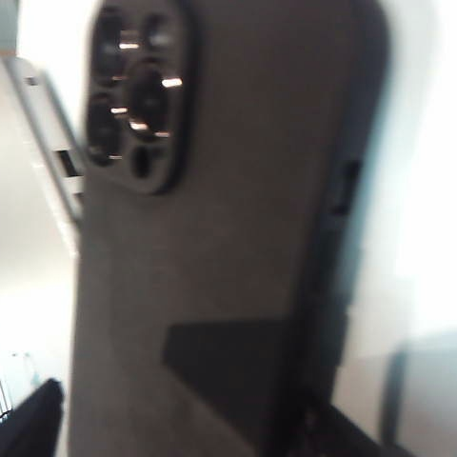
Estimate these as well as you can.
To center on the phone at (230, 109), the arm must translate right.
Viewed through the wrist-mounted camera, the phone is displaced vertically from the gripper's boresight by 5.8 centimeters up.
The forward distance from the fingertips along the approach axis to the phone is 1.8 centimeters.
